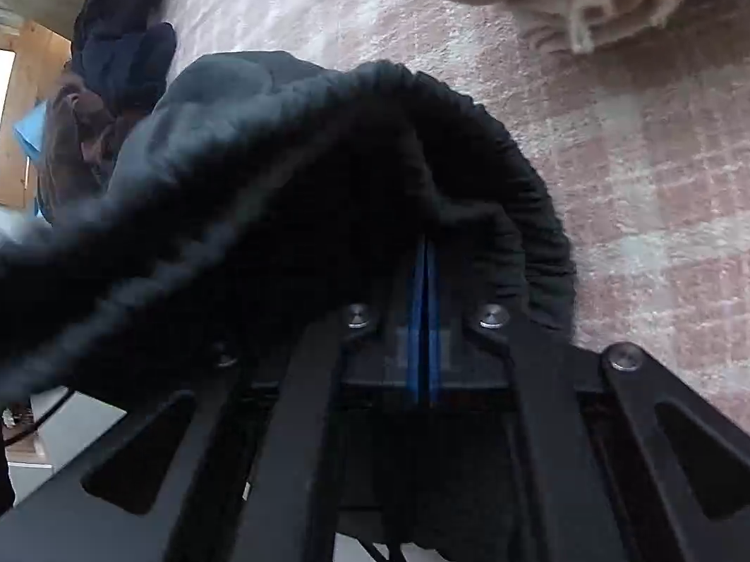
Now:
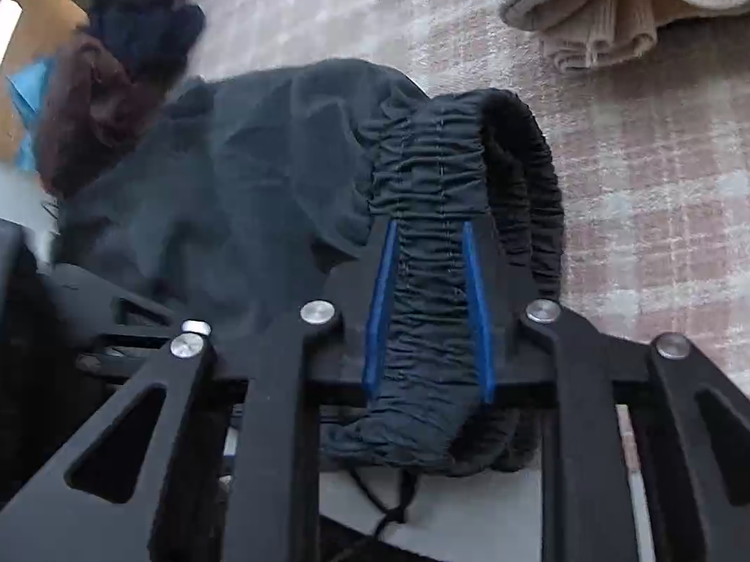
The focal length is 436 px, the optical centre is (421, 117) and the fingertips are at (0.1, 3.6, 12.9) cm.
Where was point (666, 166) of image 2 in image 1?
[715, 190]
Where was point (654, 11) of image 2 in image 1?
out of view
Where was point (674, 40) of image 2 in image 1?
out of view
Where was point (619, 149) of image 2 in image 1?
[643, 168]
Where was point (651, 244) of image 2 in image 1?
[696, 309]
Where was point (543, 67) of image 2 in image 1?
[522, 50]
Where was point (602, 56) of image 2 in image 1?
[597, 31]
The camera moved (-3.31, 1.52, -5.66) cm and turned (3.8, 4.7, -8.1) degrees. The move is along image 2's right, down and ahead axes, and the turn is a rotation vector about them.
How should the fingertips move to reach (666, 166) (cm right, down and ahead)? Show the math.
In image 1: (715, 190)
Lens distortion: too large to triangulate
Estimated depth ≈ 15.1 cm
Right of the camera ≈ 9.6 cm
Down from the camera ≈ 1.9 cm
Offset = (right, down, depth) - fingertips = (9.6, 1.9, 15.1) - (0.1, 3.6, 12.9) = (9.5, -1.7, 2.2) cm
Between the fingers? no
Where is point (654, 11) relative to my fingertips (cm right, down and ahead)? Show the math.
In image 1: out of view, so can't triangulate
Estimated depth ≈ 15.2 cm
Right of the camera ≈ 9.3 cm
Down from the camera ≈ -4.2 cm
Offset = (right, down, depth) - fingertips = (9.3, -4.2, 15.2) - (0.1, 3.6, 12.9) = (9.2, -7.8, 2.3) cm
Between the fingers? no
